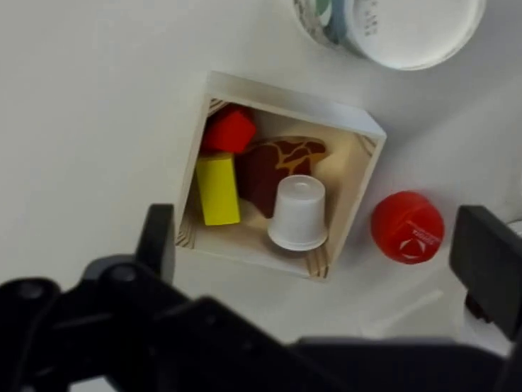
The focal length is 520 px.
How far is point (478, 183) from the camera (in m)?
0.451
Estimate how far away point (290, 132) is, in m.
0.430
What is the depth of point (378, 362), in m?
0.091
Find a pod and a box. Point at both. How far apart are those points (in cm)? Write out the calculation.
Pod: pixel (299, 212), depth ~ 40.4 cm
Box: pixel (293, 101), depth ~ 39.0 cm
Offset across the image ~ 8.5 cm
Depth offset = 40.4 - 39.0 = 1.4 cm
Total distance = sqrt(offset across the image**2 + depth offset**2) = sqrt(8.5**2 + 1.4**2) = 8.6 cm
